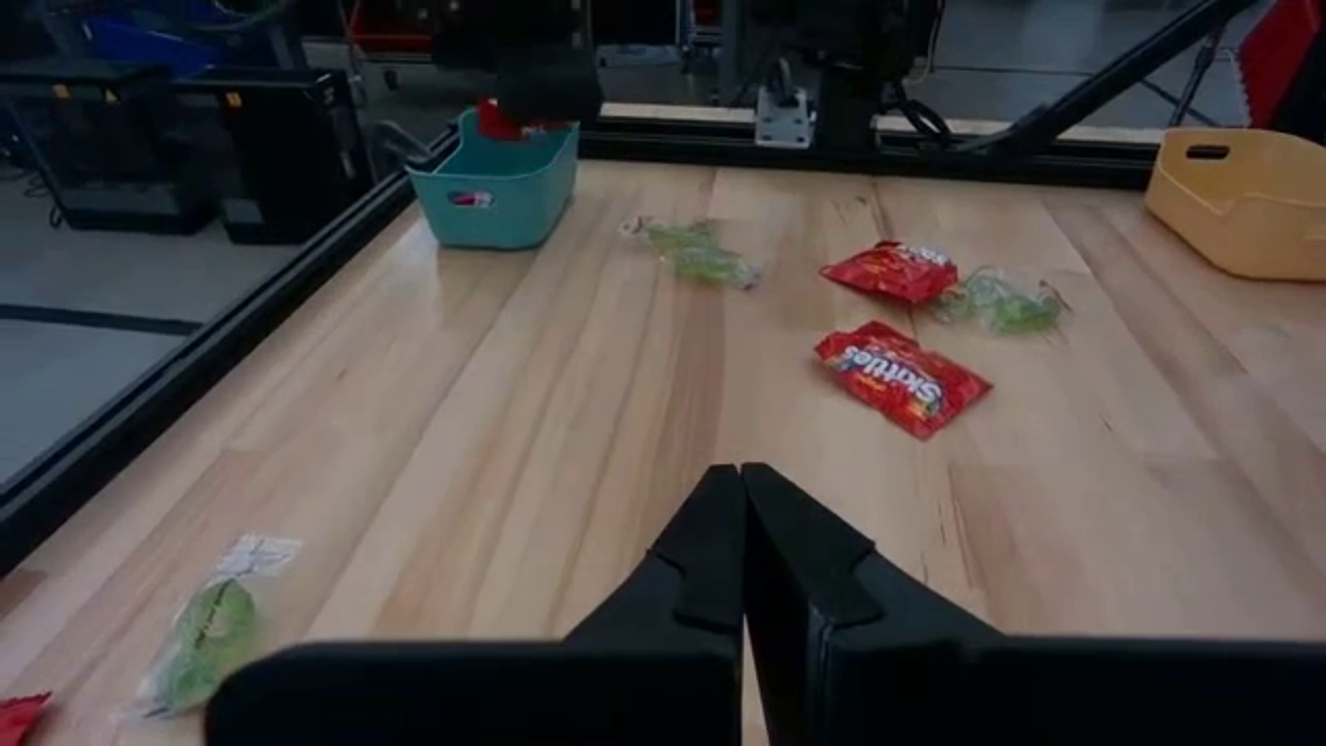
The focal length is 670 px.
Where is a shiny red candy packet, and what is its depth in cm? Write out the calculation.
Location: (908, 382)
Edges: (835, 331), (959, 414)
Apparent size = sqrt((959 - 835)**2 + (414 - 331)**2) = 149 px
Physical size ~ 8.3 cm
Depth = focal length * physical size / apparent size = 670 * 8.3 / 149 = 37.3 cm
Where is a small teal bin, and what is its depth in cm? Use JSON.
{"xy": [494, 195], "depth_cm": 45.5}
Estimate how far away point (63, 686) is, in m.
0.231
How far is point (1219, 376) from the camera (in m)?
0.375
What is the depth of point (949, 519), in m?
0.292
